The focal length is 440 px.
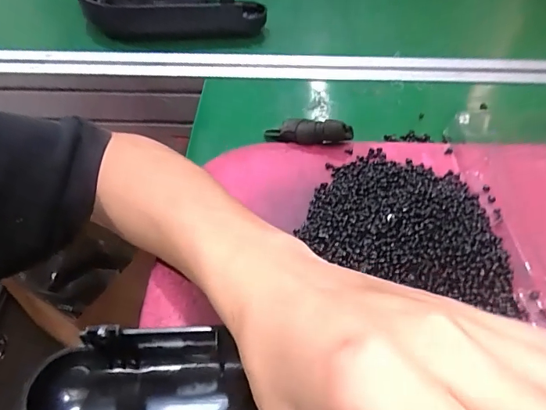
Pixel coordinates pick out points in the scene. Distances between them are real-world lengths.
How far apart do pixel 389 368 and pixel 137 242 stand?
0.639ft

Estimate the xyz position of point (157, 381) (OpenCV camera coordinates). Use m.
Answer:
(-0.060, 0.092, 0.230)

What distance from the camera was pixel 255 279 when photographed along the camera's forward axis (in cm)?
17.7

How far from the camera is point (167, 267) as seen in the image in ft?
0.954

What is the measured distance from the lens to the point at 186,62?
464mm

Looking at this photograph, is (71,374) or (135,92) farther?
(135,92)

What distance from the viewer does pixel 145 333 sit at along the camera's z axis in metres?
0.217

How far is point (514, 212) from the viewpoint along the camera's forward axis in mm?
309

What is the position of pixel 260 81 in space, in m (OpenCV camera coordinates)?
(-0.013, -0.121, 0.435)

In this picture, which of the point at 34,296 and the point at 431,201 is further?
the point at 34,296

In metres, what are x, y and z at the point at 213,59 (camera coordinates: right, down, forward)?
(-0.062, -0.152, 0.463)

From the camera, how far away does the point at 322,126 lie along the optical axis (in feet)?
1.132

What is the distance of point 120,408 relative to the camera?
225mm

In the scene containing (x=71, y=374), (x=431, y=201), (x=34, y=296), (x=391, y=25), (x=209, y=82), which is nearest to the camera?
(x=71, y=374)

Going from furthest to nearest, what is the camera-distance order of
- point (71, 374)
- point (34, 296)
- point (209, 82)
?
point (34, 296), point (209, 82), point (71, 374)

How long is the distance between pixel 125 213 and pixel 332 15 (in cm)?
78.4

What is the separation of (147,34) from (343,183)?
0.296 metres

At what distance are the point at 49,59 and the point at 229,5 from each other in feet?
0.634

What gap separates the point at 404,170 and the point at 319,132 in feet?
0.235

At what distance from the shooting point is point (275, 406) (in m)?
0.147

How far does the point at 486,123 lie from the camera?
0.375 m

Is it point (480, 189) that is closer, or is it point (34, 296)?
point (480, 189)

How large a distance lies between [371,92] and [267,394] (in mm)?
329
